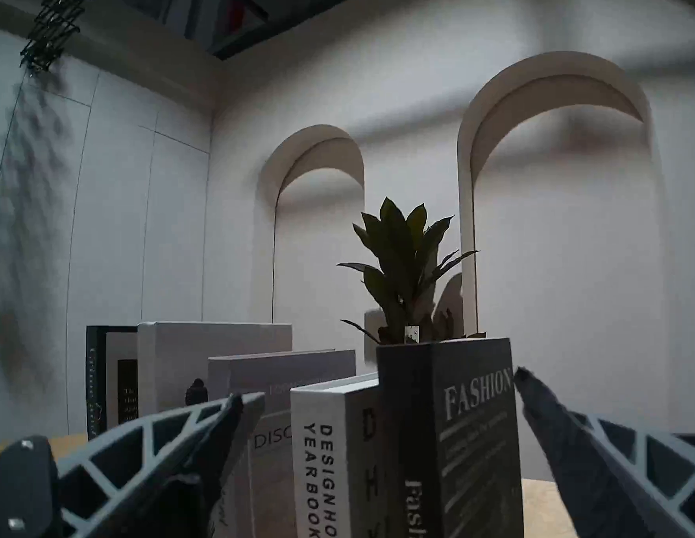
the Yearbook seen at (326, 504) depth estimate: 23 centimetres
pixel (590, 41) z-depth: 141 centimetres
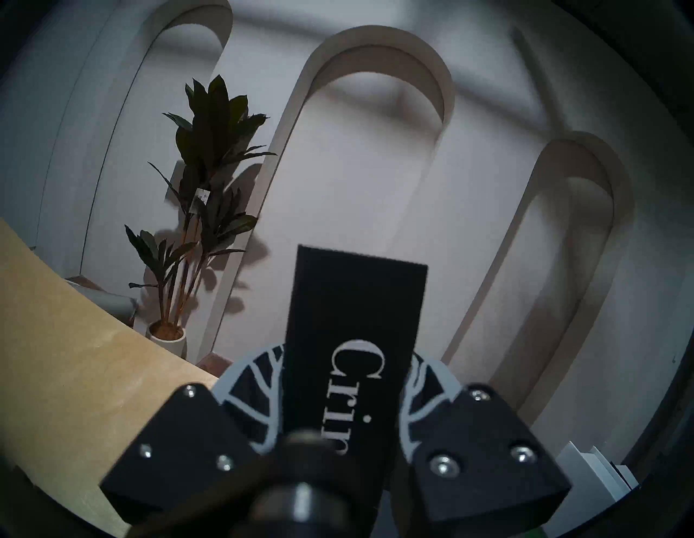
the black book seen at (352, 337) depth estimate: 9 centimetres
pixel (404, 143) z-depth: 143 centimetres
